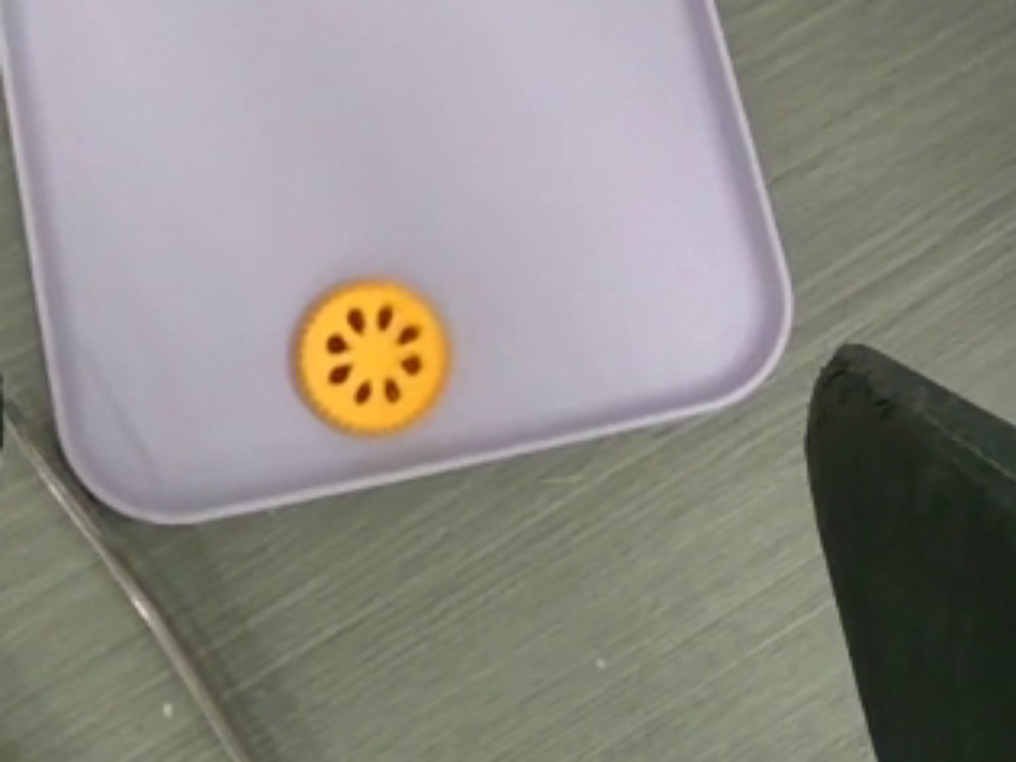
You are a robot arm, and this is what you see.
Query: The lavender tray at x=361, y=33 or the orange slotted cookie at x=371, y=358, which is larger in reality?
Result: The lavender tray.
Query: To land on the lavender tray at x=361, y=33, should the orange slotted cookie at x=371, y=358 move up or down on screen?
Result: Up.
